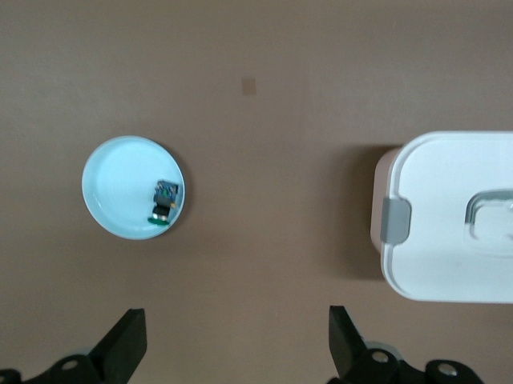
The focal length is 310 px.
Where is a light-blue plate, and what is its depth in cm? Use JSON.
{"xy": [123, 170], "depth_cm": 56.6}
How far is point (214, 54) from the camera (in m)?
0.53
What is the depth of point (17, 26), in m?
0.53
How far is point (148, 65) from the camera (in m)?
0.54
